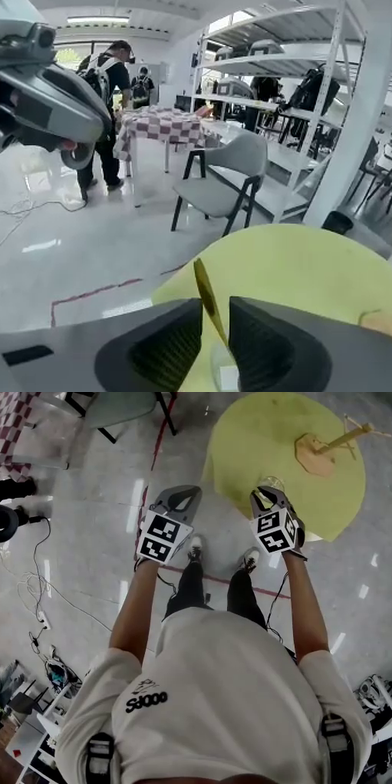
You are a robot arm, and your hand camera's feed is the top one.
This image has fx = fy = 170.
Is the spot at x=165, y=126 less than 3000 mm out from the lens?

yes

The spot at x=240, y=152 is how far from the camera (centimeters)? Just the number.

115.7

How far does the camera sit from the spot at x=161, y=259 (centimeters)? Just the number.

118.1

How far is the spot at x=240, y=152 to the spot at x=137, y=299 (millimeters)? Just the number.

1139

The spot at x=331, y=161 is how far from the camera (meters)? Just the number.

1.290

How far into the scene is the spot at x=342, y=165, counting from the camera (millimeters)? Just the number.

1212

